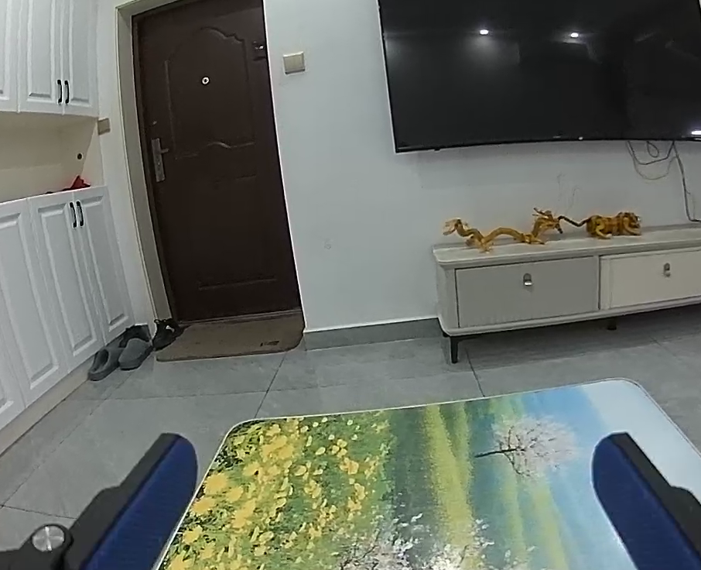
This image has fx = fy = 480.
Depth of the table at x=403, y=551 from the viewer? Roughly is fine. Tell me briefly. It's 0.4 metres away.
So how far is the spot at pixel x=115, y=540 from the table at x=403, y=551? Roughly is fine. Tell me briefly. I'd say 0.4 metres.
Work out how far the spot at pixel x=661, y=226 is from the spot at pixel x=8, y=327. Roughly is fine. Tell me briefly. Best guess: 2.9 metres.
